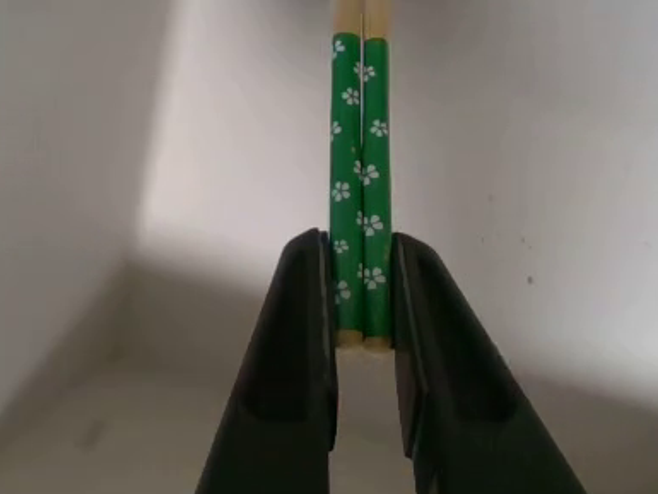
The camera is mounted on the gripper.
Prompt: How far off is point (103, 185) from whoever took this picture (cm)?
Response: 24.7

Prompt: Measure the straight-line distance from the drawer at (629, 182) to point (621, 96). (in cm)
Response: 4.1

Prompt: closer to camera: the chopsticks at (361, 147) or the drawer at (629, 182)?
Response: chopsticks

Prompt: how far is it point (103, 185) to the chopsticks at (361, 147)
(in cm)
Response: 14.6

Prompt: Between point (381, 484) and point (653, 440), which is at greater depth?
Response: point (653, 440)

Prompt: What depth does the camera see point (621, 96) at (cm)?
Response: 27.3

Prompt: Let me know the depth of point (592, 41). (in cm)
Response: 27.1

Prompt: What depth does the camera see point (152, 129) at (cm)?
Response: 28.2

